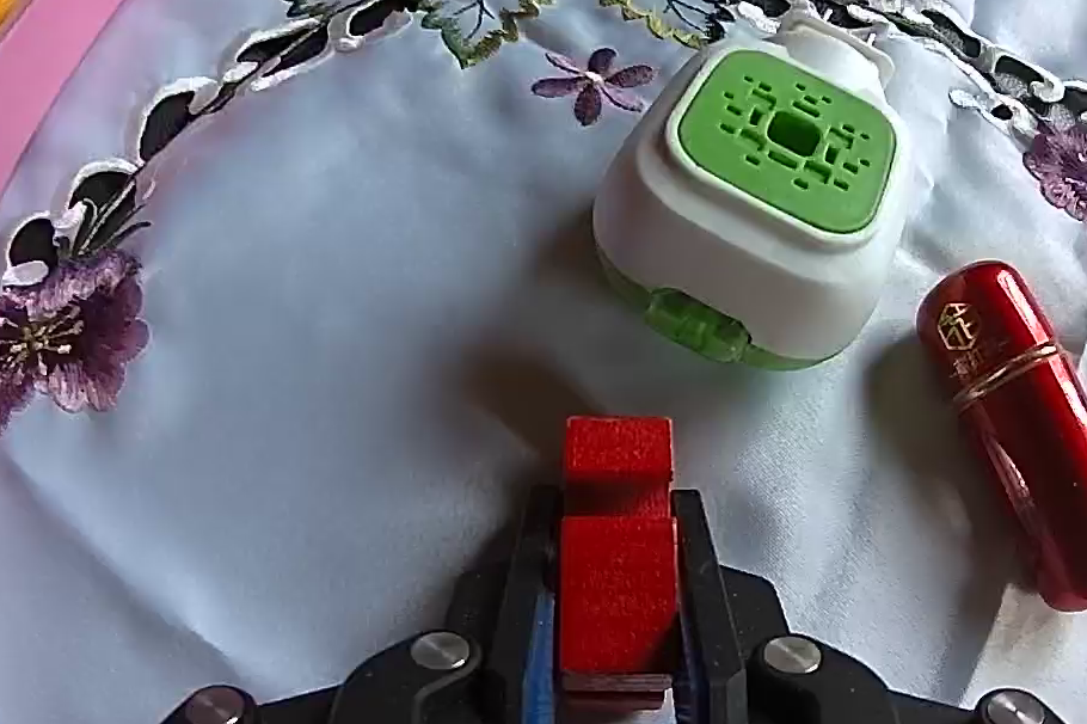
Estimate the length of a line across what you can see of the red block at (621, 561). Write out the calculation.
True size ≈ 1.7 cm
Endpoints: (558, 559), (677, 563)
Size in the image = √((677 − 558)² + (563 − 559)²) = 119 px
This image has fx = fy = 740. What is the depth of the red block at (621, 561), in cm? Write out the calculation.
Depth = focal length × true size / size in the image = 740 × 1.7 / 119 = 10.6 cm
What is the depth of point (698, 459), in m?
0.13
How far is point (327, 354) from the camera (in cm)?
13.4
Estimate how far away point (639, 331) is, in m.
0.14
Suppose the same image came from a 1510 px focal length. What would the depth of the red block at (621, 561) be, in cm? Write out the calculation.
Depth = focal length × true size / size in the image = 1510 × 1.7 / 119 = 21.6 cm
